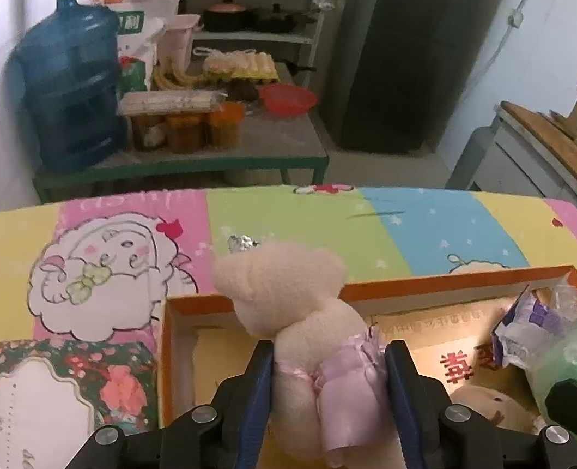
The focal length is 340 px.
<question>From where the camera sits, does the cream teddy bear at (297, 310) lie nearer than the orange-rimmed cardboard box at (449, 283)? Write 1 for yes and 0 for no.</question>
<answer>1</answer>
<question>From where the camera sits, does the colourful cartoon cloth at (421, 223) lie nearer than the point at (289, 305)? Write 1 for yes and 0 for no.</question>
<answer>0</answer>
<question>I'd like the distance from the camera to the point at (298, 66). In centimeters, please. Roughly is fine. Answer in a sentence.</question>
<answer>The depth of the point at (298, 66) is 168 centimeters.</answer>
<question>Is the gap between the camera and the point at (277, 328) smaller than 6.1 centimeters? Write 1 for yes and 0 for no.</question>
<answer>0</answer>
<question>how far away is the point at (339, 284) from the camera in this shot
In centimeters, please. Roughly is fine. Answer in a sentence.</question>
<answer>The camera is separated from the point at (339, 284) by 12 centimeters.</answer>
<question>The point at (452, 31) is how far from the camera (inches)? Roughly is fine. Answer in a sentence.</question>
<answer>The point at (452, 31) is at a depth of 55 inches.</answer>
